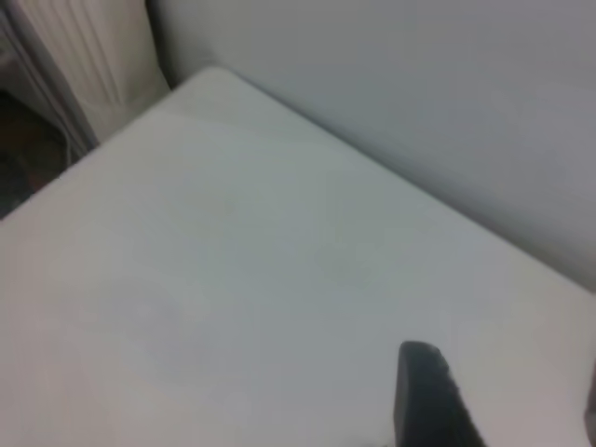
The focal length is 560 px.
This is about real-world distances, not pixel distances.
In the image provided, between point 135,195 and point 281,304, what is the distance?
0.895 ft

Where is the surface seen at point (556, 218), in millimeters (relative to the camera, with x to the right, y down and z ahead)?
(297, -11, 645)

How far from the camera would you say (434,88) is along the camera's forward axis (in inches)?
24.13

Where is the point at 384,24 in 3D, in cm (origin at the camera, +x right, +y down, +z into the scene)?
(9.5, -21.1, 59.1)

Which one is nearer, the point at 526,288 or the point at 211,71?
the point at 526,288

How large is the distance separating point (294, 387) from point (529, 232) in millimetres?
339

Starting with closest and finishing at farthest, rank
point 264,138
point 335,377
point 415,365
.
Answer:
point 415,365
point 335,377
point 264,138

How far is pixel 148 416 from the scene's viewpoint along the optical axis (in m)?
0.619

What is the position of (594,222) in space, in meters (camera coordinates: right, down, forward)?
(0.323, -0.006, 0.613)

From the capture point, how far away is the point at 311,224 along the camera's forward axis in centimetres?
72.4

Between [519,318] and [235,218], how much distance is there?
36.2 cm

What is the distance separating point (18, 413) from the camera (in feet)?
2.103

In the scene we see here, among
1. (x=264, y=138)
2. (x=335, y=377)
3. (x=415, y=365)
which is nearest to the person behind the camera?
(x=415, y=365)

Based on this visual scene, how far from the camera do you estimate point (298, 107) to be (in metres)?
0.814

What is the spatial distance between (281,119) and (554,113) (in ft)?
1.296

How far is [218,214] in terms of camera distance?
75.0cm

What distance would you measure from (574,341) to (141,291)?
497mm

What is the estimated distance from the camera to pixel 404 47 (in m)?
0.598

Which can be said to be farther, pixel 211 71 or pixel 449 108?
pixel 211 71

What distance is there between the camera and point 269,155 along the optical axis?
2.608ft

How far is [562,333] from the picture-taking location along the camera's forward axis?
609 millimetres

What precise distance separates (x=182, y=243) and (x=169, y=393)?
0.193 meters
